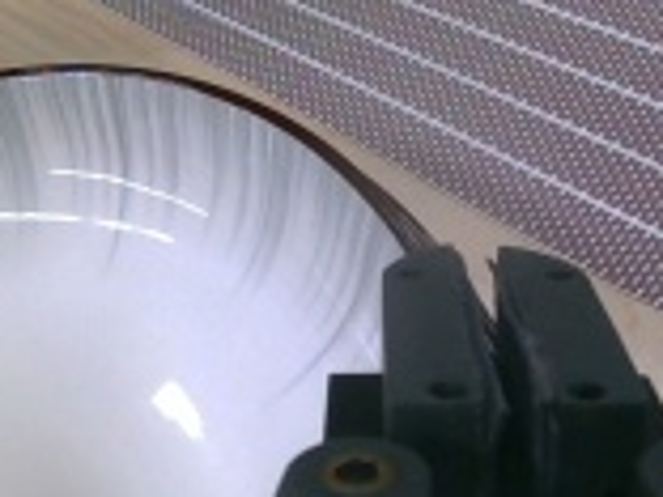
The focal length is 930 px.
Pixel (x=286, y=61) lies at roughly 22.4 cm from the camera.
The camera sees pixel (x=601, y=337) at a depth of 8.5 cm.
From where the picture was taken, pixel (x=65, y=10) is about 26.8 cm away.
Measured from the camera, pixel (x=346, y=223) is 14.6 cm away.
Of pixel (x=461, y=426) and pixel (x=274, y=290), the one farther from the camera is pixel (x=274, y=290).
